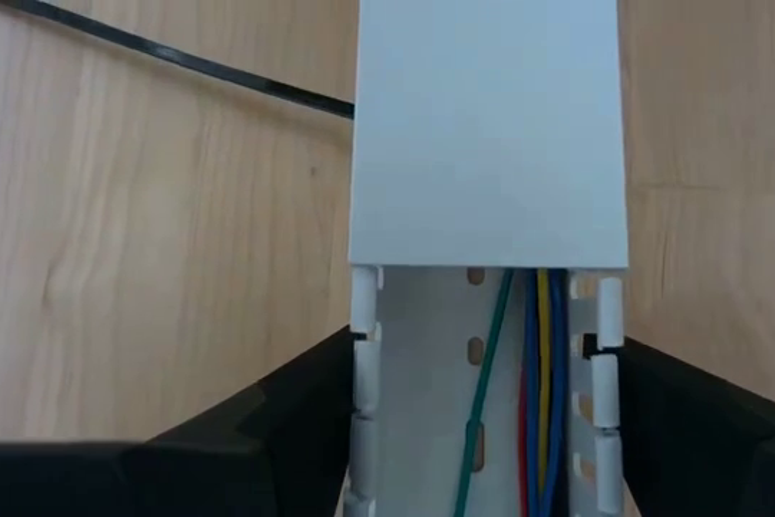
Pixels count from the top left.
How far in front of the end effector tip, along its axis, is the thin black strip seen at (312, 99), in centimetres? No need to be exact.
About 5 cm
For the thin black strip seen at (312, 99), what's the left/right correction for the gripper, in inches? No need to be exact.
Left by 2 in
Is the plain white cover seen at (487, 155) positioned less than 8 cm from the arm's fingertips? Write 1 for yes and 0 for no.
1
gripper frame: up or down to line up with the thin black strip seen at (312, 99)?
Up
